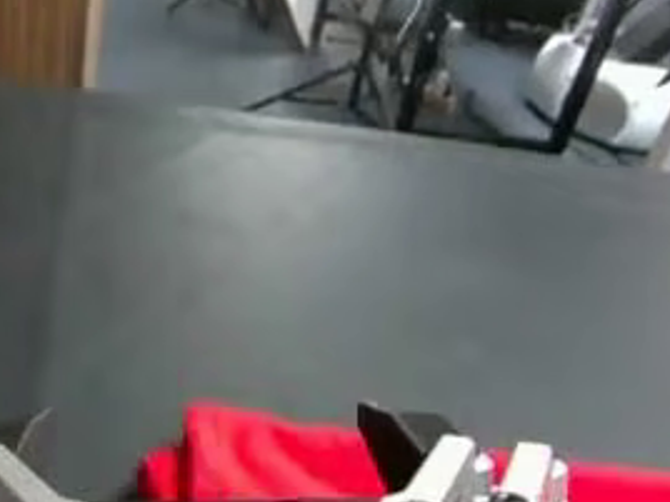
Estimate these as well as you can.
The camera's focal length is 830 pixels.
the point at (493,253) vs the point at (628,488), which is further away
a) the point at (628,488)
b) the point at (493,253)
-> b)
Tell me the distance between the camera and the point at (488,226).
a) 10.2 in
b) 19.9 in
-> b)
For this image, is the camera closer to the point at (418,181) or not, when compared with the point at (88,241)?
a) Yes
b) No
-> b)
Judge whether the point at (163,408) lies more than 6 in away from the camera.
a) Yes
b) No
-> a)
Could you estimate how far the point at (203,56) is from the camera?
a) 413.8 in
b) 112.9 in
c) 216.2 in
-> b)
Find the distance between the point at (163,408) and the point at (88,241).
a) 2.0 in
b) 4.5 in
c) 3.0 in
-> b)
